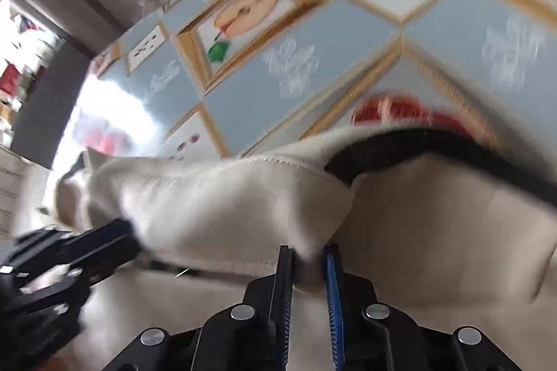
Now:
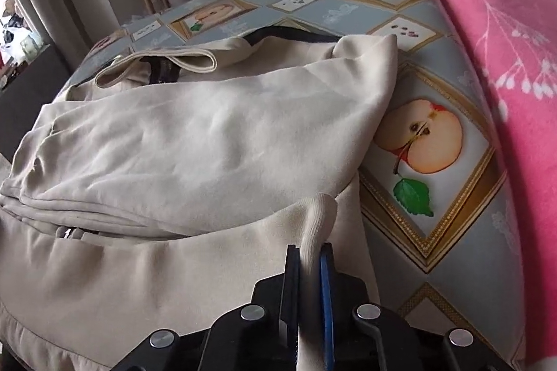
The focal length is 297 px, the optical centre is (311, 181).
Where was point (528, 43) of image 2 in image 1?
out of view
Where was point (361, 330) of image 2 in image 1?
on the gripper
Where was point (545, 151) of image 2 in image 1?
out of view
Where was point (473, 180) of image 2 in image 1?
out of view
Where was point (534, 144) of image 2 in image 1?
out of view
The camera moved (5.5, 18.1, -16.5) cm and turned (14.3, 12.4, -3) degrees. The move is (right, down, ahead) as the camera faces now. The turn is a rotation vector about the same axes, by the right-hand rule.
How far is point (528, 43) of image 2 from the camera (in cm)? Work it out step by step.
Same point in image 1: out of view, so can't triangulate
Depth by eye ~ 24.0 cm
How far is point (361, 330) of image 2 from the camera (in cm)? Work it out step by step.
Same point in image 1: it moves with the camera, so can't triangulate
Depth by eye ~ 7.5 cm
